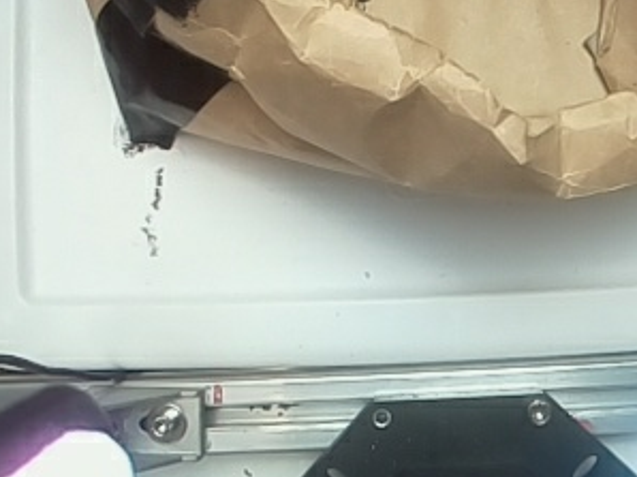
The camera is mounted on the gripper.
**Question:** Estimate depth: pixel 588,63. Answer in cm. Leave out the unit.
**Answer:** 27.3

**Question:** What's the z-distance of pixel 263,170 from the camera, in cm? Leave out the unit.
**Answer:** 28.1

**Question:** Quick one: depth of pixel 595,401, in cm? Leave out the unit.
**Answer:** 27.3

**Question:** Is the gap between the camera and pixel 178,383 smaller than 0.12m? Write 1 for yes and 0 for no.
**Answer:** 0

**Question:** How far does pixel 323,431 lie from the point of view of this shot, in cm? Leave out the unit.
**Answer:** 28.5

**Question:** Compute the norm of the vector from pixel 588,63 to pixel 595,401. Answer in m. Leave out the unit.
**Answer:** 0.134

